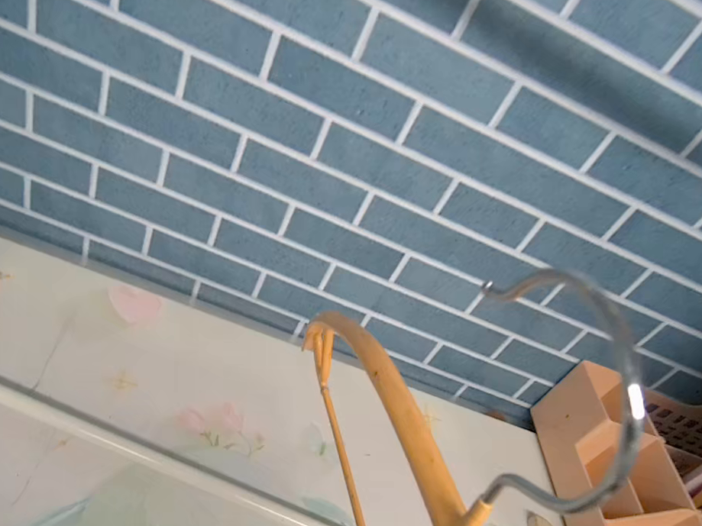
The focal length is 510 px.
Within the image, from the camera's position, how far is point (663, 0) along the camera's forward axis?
0.420m

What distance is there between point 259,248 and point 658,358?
1.494ft

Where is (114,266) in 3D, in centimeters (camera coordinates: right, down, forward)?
(-26.1, 0.5, 53.4)

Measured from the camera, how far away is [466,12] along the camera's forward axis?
0.410 metres

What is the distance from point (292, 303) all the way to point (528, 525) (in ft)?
1.063

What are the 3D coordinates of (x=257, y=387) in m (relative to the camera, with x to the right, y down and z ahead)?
(-0.094, 0.117, 0.484)

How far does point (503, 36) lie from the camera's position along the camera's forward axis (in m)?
0.422

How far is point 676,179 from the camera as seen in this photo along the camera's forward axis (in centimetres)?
50.2

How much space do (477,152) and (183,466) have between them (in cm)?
34.8

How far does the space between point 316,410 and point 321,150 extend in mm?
231

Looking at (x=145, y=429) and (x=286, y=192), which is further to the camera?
(x=286, y=192)

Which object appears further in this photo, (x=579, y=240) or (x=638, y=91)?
(x=579, y=240)

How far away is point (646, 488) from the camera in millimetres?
550

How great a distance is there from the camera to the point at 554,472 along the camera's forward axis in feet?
1.893

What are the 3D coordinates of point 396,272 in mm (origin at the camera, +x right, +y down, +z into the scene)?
(42, 14, 544)

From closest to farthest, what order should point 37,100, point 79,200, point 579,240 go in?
point 37,100
point 79,200
point 579,240

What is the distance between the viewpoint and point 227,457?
1.359 feet

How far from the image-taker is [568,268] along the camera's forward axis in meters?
0.547

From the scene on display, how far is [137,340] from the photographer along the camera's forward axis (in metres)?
0.456

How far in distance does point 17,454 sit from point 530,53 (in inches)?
18.64

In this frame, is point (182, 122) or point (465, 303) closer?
point (182, 122)

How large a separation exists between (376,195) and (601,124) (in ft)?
0.608

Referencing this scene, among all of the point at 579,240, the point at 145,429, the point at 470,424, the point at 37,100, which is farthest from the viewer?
the point at 470,424
